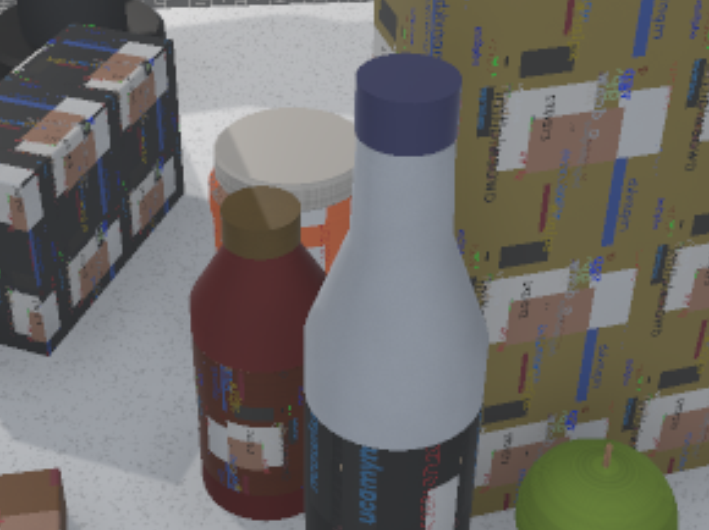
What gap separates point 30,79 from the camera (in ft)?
2.01

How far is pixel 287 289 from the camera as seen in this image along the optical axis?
455mm

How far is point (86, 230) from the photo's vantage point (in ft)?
1.97

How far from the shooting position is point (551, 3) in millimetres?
379

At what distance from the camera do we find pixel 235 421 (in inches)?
18.92

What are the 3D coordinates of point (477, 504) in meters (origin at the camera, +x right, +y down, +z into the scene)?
(0.051, 0.099, 0.511)

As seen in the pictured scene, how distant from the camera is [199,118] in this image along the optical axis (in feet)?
2.56

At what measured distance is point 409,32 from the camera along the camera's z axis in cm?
39.6

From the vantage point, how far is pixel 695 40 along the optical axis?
0.40 metres

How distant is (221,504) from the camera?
516mm
